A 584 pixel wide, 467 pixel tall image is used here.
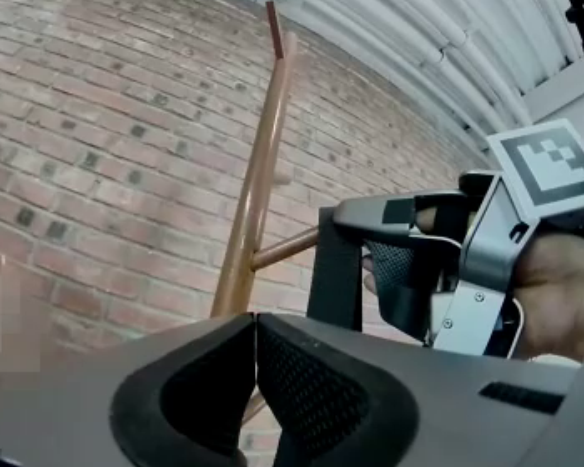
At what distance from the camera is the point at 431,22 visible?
0.868 metres

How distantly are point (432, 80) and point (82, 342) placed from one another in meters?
1.852

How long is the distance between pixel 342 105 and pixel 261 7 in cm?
62.0

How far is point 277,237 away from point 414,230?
501 mm

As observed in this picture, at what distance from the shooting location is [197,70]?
62.6cm

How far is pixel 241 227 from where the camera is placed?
0.785 ft

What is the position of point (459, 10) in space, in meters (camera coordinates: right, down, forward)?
(1.075, -1.268, 1.041)

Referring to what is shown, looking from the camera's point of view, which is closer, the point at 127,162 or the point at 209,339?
the point at 209,339

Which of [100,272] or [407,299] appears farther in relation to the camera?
[100,272]

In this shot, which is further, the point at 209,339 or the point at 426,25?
the point at 426,25

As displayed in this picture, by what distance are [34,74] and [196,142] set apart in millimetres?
497

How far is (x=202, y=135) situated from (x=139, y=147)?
0.550ft

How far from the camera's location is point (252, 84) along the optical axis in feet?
2.378

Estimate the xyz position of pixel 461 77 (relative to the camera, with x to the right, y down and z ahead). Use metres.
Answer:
(0.967, -0.811, 1.117)

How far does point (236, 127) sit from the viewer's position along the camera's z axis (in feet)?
2.145

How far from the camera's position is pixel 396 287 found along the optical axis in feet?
0.643

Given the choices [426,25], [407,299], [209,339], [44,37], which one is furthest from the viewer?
[426,25]

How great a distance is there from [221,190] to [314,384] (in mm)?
564

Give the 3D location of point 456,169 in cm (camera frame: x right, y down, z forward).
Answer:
(102.0, -36.1, 140.8)

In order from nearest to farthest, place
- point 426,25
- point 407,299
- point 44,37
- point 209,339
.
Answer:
point 209,339
point 407,299
point 44,37
point 426,25

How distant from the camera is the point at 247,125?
0.676m

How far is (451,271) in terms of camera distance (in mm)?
174

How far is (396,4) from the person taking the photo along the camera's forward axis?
3.248 feet
